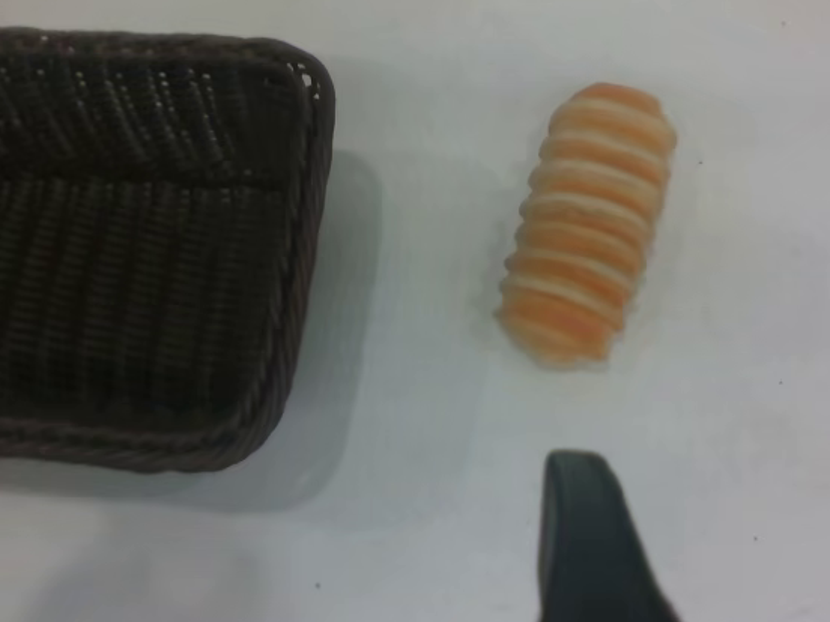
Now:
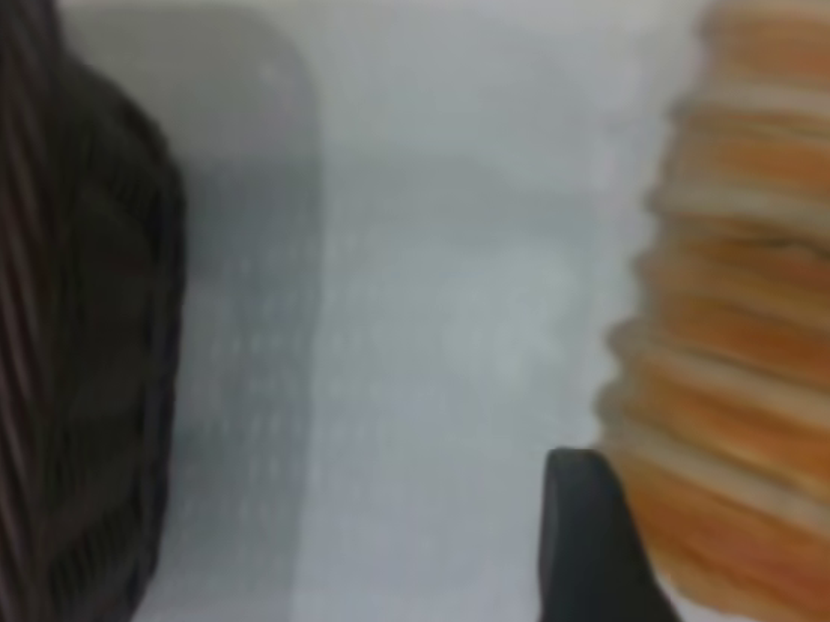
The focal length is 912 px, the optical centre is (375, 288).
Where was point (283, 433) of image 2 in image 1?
[349, 328]
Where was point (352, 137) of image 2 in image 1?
[390, 202]
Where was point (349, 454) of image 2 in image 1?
[382, 336]
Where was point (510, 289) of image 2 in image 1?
[462, 263]
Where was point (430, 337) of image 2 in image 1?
[424, 284]
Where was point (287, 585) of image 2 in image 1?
[348, 396]
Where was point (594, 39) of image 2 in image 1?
[499, 167]
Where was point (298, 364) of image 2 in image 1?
[358, 297]
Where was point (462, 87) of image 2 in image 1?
[441, 183]
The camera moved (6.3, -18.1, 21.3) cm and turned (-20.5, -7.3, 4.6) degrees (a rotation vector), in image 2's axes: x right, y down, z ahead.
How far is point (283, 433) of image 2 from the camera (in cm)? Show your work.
Match in image 1: (349, 328)
Lens distortion: small
Without the rotation = (349, 328) rotated by (20.5, 7.3, -4.6) degrees = (458, -12)
Parallax in y = -12 - 433 = -445 px
Pixels from centre = -12 - 288 = -300 px
Depth = (focal length * move down - pixels from centre * move ahead) / parallax = (912 * (-18.1) - (-300) * 21.3) / (-445) = (-16507.2 - (-6390)) / (-445) = -10117.2 / (-445) = 22.7 cm
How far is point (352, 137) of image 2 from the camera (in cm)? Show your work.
Match in image 1: (390, 202)
Lens distortion: small
Without the rotation = (390, 202) rotated by (20.5, 7.3, -4.6) degrees = (494, -164)
Parallax in y = -164 - 137 = -301 px
Pixels from centre = -164 - 288 = -452 px
Depth = (focal length * move down - pixels from centre * move ahead) / parallax = (912 * (-18.1) - (-452) * 21.3) / (-301) = (-16507.2 - (-9627.6)) / (-301) = -6879.6 / (-301) = 22.9 cm
